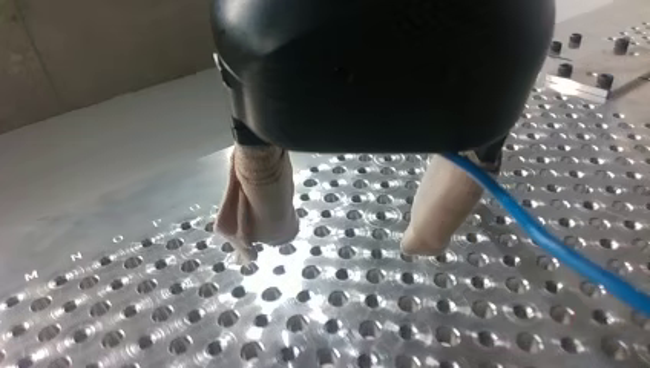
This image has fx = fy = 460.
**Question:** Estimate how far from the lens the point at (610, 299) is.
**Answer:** In this image, the depth of the point at (610, 299) is roughly 0.180 m.

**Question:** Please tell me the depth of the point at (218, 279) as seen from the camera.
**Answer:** In camera coordinates, the point at (218, 279) has a depth of 0.206 m.

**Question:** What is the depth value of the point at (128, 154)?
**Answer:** The camera is separated from the point at (128, 154) by 1.872 m.

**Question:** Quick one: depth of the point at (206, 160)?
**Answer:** The point at (206, 160) lies at roughly 0.294 m from the camera.

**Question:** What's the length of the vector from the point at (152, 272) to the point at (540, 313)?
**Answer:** A straight line from the point at (152, 272) to the point at (540, 313) would be 0.165 m long.

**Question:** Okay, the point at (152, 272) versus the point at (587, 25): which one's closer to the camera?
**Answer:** Between the point at (587, 25) and the point at (152, 272), the nearer to the camera turns out to be the point at (152, 272).

